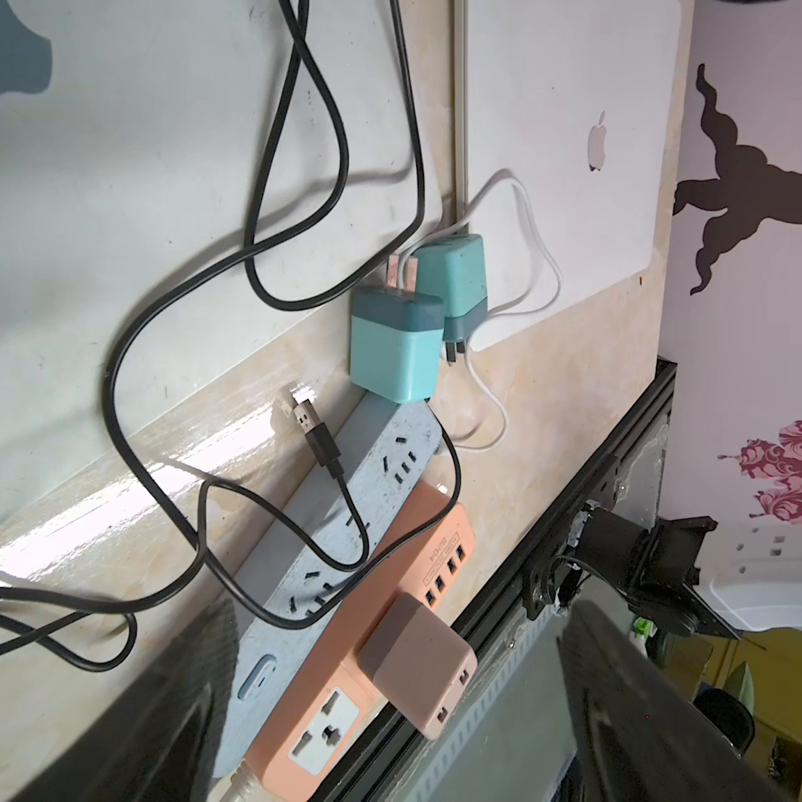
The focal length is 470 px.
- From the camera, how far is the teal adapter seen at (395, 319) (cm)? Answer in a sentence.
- The depth is 20.9 centimeters.
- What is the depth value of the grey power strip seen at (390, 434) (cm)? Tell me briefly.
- About 22.8 centimeters.
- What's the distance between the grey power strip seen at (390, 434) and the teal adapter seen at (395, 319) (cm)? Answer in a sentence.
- They're about 5.4 centimeters apart.
